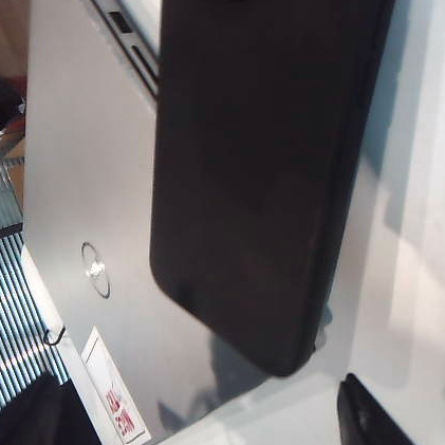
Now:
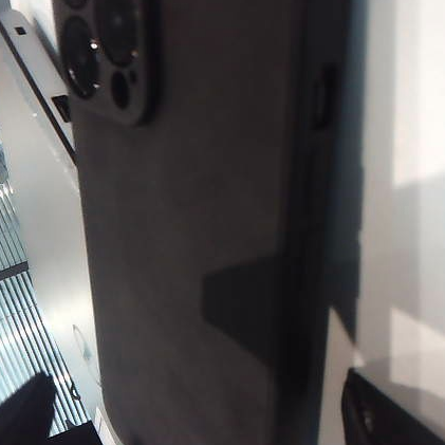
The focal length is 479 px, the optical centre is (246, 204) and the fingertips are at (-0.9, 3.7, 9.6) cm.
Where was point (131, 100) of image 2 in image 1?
out of view
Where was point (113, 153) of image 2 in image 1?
[205, 29]
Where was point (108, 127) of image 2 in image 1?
[204, 6]
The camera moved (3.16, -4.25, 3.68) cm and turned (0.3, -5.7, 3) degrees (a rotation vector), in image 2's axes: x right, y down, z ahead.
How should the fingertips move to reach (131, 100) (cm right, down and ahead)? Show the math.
Match in image 1: out of view, so can't triangulate
Depth ~ 10.0 cm
Right of the camera = (x - centre x) * depth / focal length = (131 - 246) * 10.0 / 479 = -2.4 cm
Down from the camera = (y - centre y) * depth / focal length = (100 - 204) * 10.0 / 479 = -2.2 cm
Offset = (right, down, depth) - fingertips = (-2.4, -2.2, 10.0) - (-0.9, 3.7, 9.6) = (-1.5, -5.9, 0.4) cm
Would closing now pinch that exact spot? no
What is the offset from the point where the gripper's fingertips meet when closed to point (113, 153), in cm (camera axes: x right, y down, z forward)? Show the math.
Match in image 1: (205, 29)
Lens distortion: small
With the camera's turn undone = (205, 29) rotated by (-0.3, 5.7, -3) degrees = (244, 34)
Disparity in x = 244 - 113 = 131 px
Pixels from centre = 244 - 246 = -2 px
Depth = (focal length * move right - pixels from centre * move ahead) / disparity = (479 * 3.16 - (-2) * 3.68) / 131 = (1513.64 - (-7.36)) / 131 = 1521 / 131 = 11.6 cm
Right of the camera = (x - centre x) * depth / focal length = (113 - 246) * 11.6 / 479 = -3.2 cm
Down from the camera = (y - centre y) * depth / focal length = (153 - 204) * 11.6 / 479 = -1.2 cm
Offset = (right, down, depth) - fingertips = (-3.2, -1.2, 11.6) - (-0.9, 3.7, 9.6) = (-2.3, -4.9, 2.0) cm
Would closing now pinch that exact spot? no
